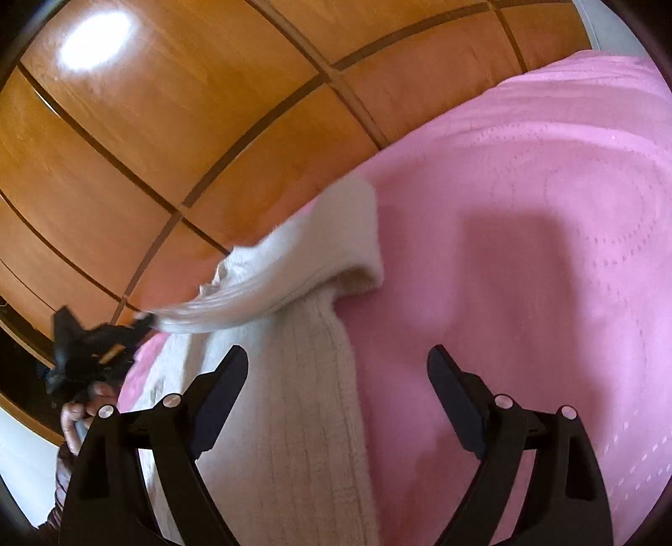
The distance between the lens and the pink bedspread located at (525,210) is 163 millimeters.
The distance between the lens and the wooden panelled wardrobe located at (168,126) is 304 millimeters.
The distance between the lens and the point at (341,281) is 228 millimeters.
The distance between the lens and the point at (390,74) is 306 millimeters.
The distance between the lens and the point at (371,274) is 212 millimeters.
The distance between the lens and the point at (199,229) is 454 millimeters.
